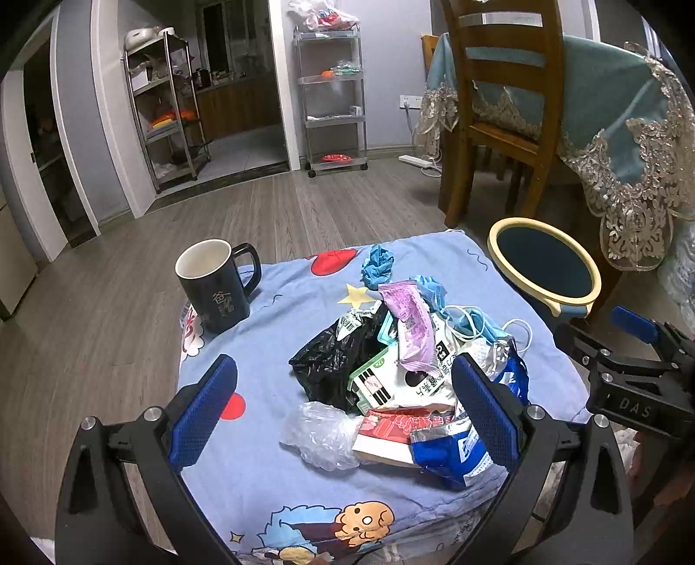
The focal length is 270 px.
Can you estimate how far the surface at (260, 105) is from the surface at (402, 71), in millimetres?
2038

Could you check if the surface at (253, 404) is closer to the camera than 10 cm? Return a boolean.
false

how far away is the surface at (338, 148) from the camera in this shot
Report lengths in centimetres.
145.4

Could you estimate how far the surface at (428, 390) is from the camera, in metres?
0.266

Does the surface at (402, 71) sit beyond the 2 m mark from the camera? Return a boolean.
false

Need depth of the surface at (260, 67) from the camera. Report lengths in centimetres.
249.8

